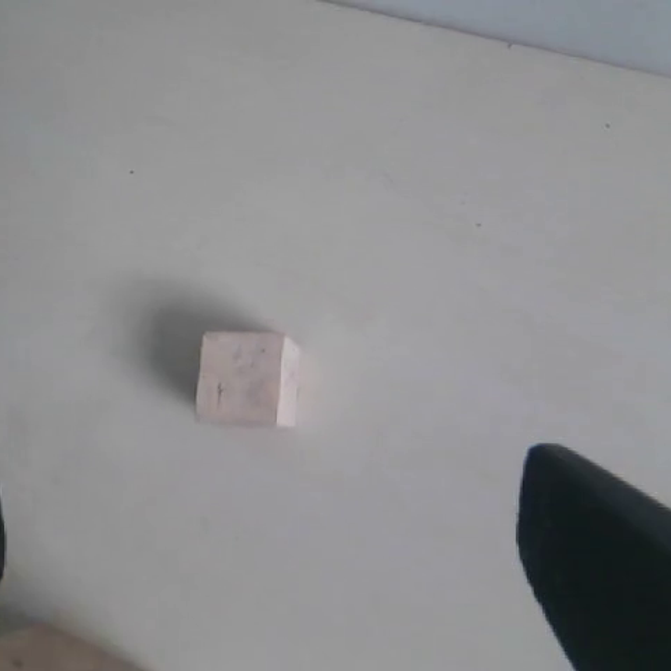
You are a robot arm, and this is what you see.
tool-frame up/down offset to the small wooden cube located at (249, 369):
down: 2.5 inches
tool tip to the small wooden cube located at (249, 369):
7.7 inches
